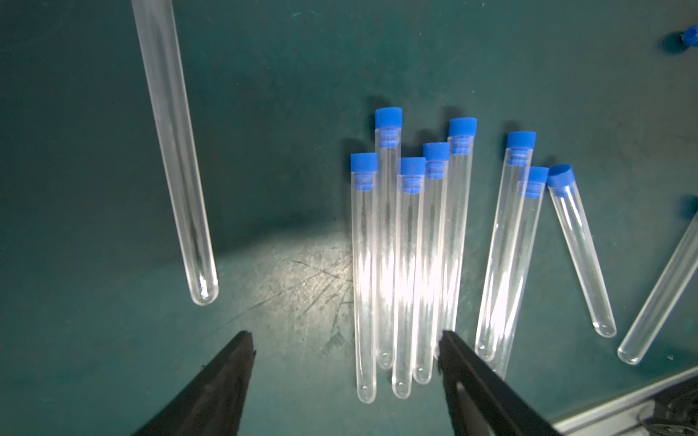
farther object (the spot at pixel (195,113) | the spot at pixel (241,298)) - The spot at pixel (241,298)
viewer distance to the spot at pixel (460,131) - 148mm
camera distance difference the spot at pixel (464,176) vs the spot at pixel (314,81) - 25mm
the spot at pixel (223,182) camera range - 130mm
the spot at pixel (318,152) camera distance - 137mm
